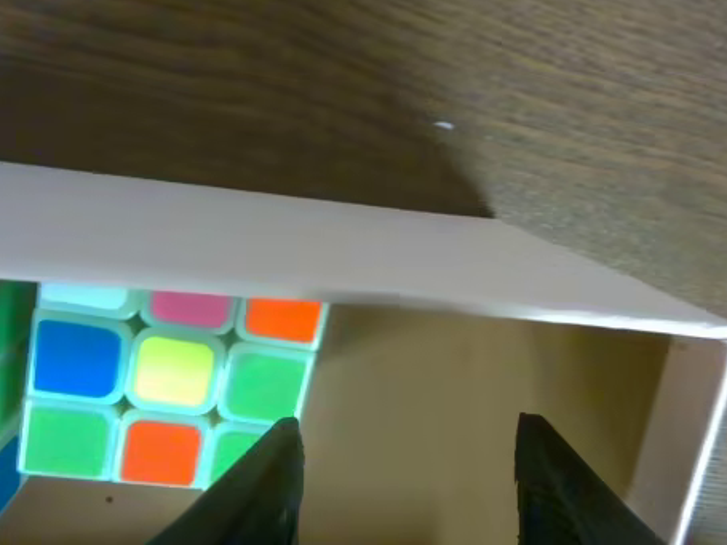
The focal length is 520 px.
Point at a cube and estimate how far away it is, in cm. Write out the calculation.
Position in the image: (280, 322)
Endpoints: (238, 315), (323, 327)
Size in pixels = √((323 − 238)² + (327 − 315)²) = 86 px
Physical size ≈ 1.8 cm
Depth = focal length × physical size / size in pixels = 520 × 1.8 / 86 = 10.9 cm
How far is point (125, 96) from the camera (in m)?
0.146
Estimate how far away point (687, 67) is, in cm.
17.8
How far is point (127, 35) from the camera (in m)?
0.143
